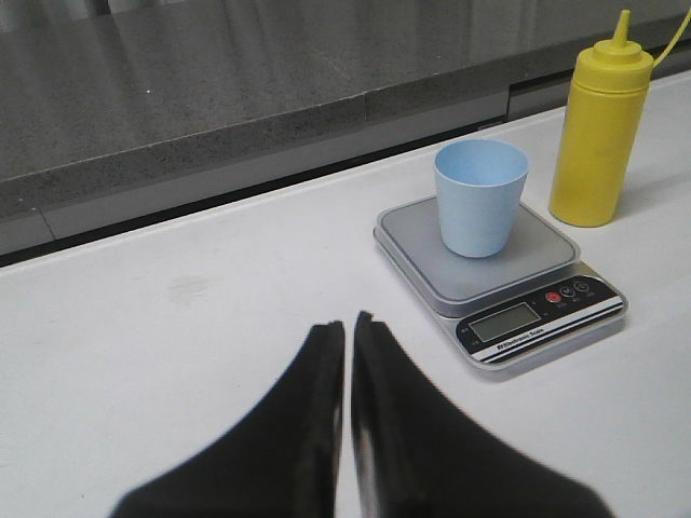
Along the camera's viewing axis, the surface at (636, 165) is 61.8 cm out.
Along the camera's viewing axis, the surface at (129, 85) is 69.3 cm out.
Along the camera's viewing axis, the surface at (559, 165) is 52.3 cm out.
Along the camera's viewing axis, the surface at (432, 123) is 69.3 cm out.
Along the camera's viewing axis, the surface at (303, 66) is 69.9 cm out.
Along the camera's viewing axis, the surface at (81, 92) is 68.9 cm out.
